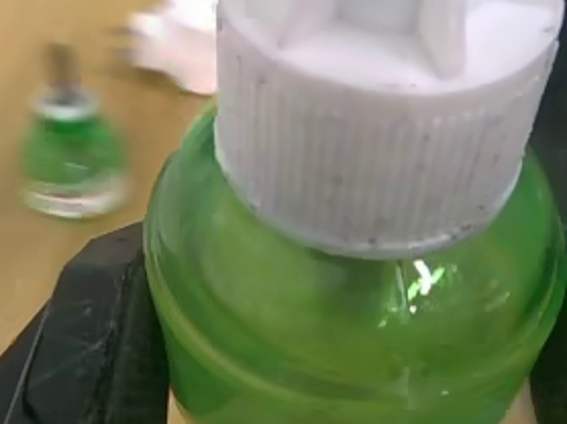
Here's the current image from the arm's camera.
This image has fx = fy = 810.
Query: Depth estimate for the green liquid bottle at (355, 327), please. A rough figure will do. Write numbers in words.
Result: Seven centimetres
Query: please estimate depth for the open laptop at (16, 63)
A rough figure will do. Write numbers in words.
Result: Not in this picture
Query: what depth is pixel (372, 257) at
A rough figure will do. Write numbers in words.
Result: Seven centimetres
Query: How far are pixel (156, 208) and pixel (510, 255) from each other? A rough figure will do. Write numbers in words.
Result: Three centimetres
